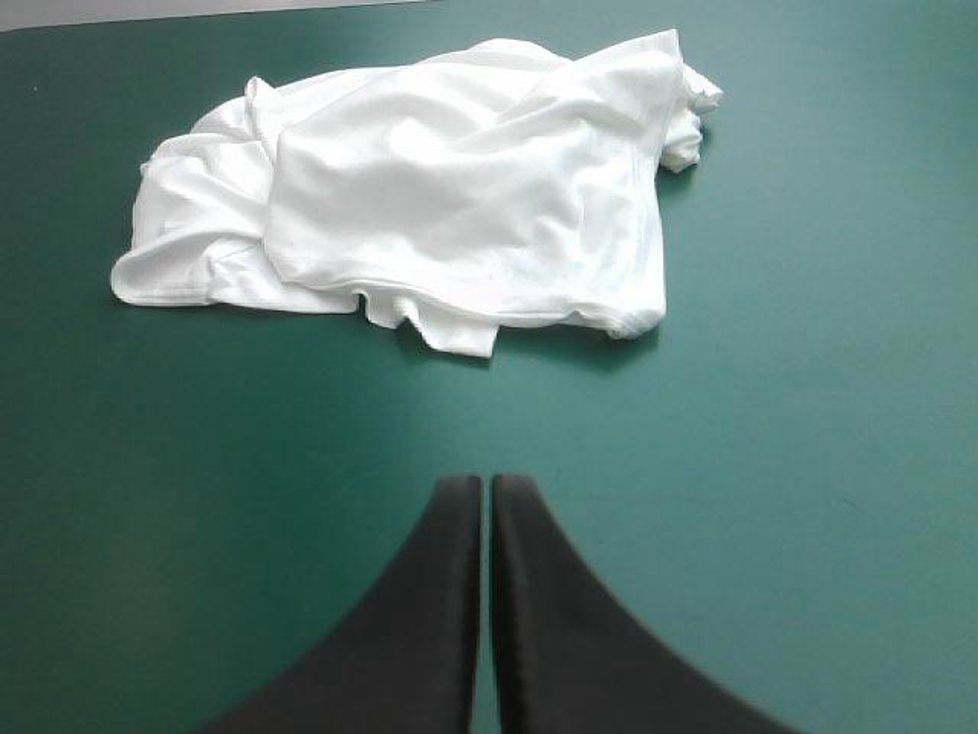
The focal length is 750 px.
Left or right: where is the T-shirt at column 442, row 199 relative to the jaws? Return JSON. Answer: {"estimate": "left"}
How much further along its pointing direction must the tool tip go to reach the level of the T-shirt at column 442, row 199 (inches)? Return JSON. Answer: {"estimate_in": 11.5}
